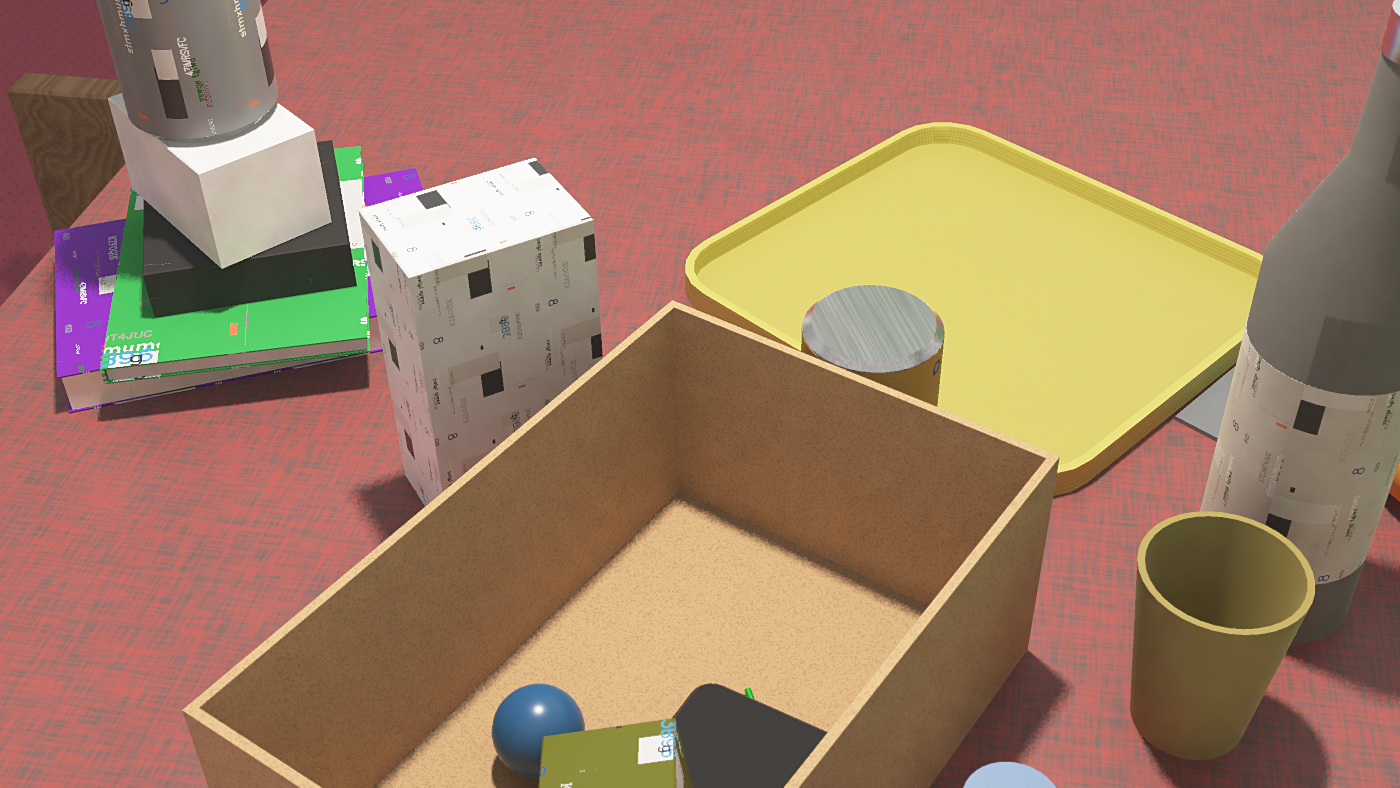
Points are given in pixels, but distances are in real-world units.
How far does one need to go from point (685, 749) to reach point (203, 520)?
11.67 inches

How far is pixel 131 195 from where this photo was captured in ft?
3.29

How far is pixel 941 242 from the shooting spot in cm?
100.9

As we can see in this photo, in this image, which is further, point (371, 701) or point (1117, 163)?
point (1117, 163)

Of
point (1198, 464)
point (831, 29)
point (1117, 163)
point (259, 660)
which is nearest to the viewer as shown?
point (259, 660)

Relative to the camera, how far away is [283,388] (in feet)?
2.99

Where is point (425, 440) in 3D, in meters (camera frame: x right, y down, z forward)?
(-0.133, 0.022, 0.781)

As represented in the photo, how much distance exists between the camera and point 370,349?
935 millimetres

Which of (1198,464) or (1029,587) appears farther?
(1198,464)

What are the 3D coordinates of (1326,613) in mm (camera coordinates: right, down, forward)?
(288, 101, 743)

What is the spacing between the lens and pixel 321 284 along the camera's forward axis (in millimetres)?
917

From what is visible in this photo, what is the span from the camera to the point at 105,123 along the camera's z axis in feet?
6.21

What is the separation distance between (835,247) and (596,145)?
8.06 inches

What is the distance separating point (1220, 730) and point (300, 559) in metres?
0.44

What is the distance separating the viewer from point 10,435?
2.898ft

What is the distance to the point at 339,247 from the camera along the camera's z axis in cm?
90.5

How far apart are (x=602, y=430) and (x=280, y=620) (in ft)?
0.60
